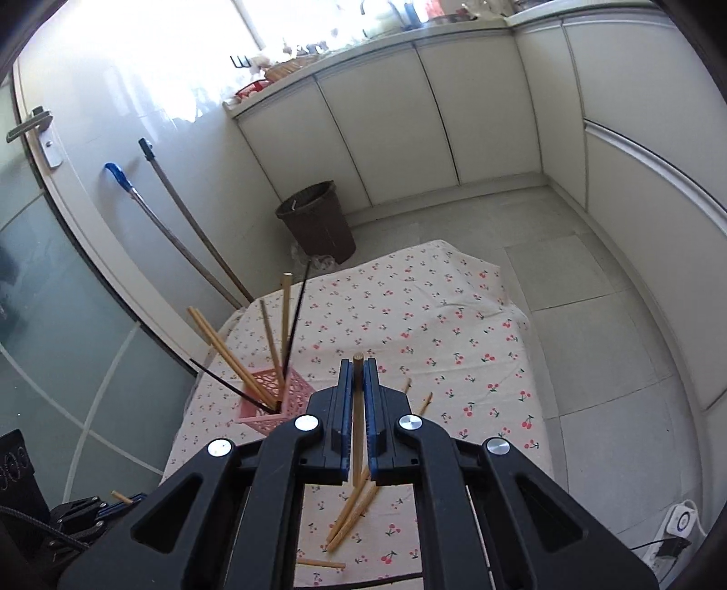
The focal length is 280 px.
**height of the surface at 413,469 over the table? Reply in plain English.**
Relative to the table, the height of the surface at 413,469 is 25.0 centimetres.

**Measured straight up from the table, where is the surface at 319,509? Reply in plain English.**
The surface at 319,509 is 0.0 centimetres above the table.

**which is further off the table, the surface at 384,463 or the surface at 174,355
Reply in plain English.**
Of the surface at 384,463 and the surface at 174,355, the surface at 384,463 is higher.

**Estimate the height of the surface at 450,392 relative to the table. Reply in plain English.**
Measured up from the table, the surface at 450,392 is at 0.0 centimetres.

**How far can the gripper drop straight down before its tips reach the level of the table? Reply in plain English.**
The tool tip's height over the table is 22.0 centimetres.

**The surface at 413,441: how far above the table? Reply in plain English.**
Measured up from the table, the surface at 413,441 is at 24.9 centimetres.

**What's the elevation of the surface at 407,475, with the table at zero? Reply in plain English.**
Relative to the table, the height of the surface at 407,475 is 24.8 centimetres.

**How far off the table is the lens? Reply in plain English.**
The lens's height over the table is 32.7 centimetres.

